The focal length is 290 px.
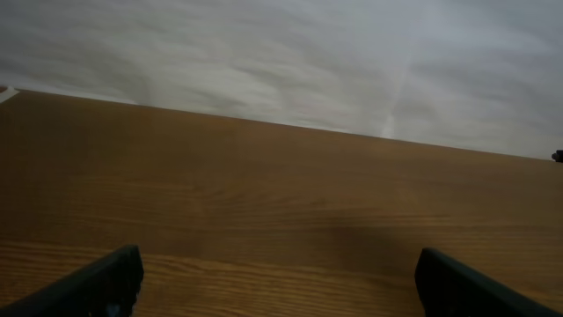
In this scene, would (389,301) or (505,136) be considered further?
(505,136)

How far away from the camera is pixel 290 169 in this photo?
19.22 inches

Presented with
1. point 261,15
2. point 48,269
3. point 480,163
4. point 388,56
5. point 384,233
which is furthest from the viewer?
point 480,163

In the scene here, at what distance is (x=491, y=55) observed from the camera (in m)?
0.569

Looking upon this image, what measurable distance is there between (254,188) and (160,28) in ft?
1.228

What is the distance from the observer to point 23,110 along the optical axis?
0.539 meters

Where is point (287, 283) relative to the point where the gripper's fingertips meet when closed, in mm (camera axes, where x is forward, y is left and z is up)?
(196, -12, -92)

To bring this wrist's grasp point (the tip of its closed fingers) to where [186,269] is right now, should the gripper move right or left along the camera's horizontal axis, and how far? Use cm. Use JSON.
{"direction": "left", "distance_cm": 9.1}

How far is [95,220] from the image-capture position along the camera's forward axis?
0.331 metres

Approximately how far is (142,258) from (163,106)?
0.418m

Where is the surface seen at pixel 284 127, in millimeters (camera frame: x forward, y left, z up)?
(639, -21, 72)

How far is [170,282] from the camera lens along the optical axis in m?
0.276

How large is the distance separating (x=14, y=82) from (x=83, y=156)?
1.149 ft

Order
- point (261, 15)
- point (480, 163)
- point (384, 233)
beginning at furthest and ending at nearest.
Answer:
point (480, 163) > point (261, 15) > point (384, 233)

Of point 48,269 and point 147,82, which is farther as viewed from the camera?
point 147,82

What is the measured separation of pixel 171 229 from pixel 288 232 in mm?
140

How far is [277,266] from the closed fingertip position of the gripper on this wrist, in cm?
22.8

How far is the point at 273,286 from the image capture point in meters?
0.287

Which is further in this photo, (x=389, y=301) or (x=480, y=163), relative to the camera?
(x=480, y=163)

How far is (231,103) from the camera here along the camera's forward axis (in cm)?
62.8

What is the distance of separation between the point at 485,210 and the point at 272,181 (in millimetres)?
348

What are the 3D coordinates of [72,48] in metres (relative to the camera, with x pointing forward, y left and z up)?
(0.570, 0.409, 0.223)

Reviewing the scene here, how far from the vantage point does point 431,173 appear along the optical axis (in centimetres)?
54.7

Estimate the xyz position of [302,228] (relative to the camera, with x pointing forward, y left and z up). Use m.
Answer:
(0.366, -0.035, -0.089)

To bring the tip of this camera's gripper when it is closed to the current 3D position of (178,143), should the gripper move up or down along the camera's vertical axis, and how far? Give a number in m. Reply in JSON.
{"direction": "up", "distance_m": 0.063}

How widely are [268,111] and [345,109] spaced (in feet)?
0.556

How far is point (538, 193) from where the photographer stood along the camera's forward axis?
1.755ft
